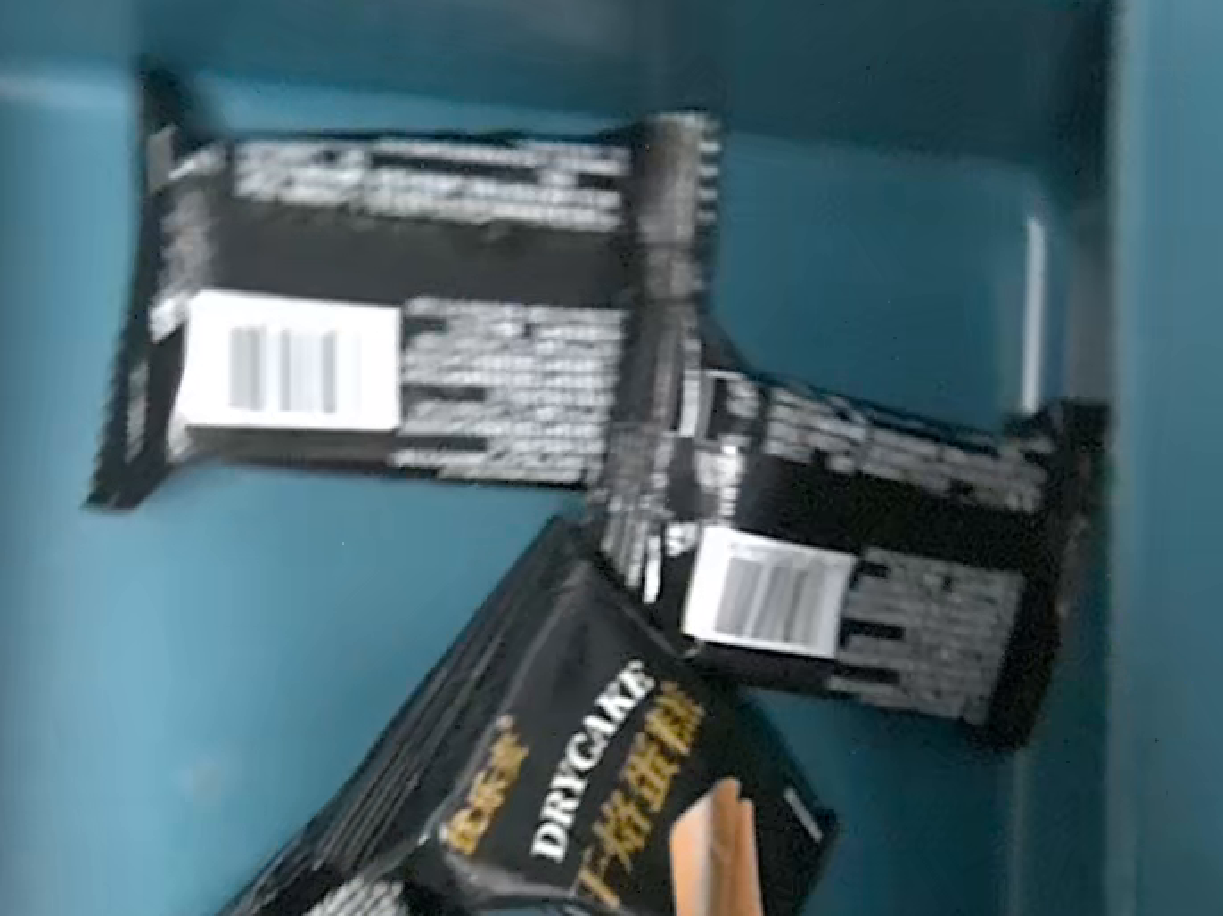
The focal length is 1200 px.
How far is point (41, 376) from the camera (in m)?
0.162
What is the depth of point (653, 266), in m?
0.171
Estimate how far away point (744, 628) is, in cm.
17.4
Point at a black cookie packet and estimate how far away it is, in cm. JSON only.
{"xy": [384, 293], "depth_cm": 16.1}
